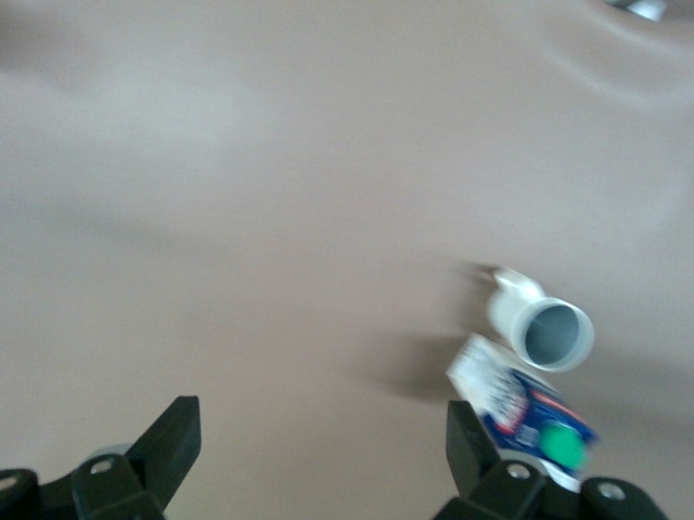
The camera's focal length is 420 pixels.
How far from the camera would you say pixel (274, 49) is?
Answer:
50.6 cm
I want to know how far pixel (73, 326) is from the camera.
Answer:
57.3 cm
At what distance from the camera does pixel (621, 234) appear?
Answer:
54.8 cm
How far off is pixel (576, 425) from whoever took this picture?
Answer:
40.1 cm
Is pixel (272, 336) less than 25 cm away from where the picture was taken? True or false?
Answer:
false
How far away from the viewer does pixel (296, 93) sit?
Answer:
51.6 cm
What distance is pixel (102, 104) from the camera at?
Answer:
51.8 cm
